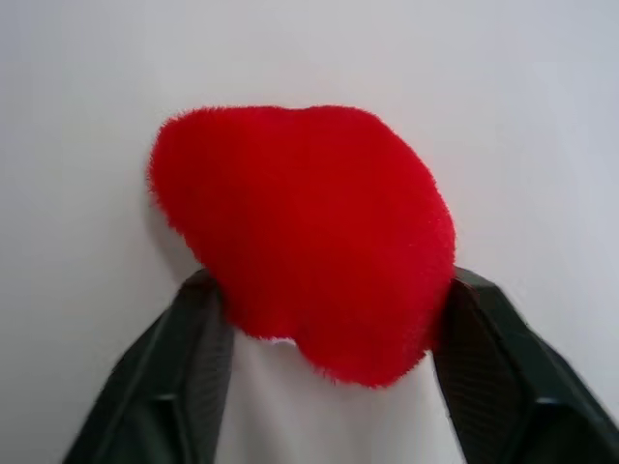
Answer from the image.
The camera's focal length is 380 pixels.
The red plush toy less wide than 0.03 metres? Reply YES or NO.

NO

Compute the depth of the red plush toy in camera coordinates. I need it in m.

0.074 metres

